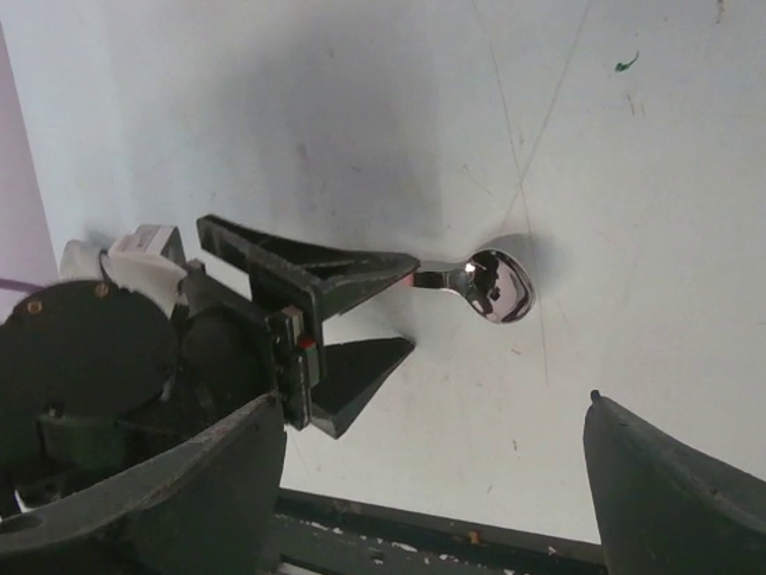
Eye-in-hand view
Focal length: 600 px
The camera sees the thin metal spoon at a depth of 341 millimeters.
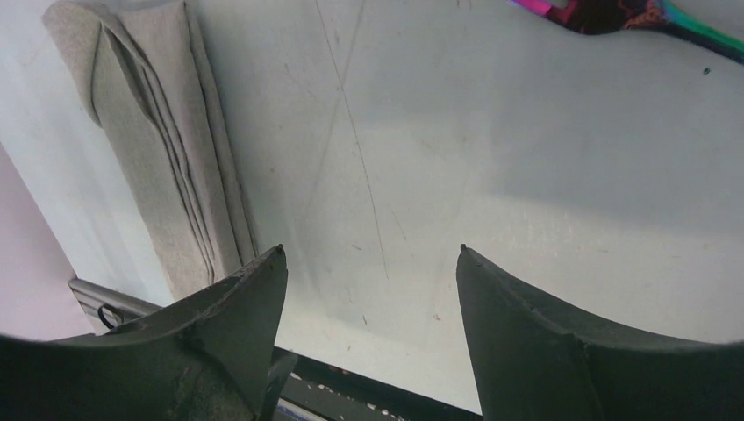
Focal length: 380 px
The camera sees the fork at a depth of 123 millimeters.
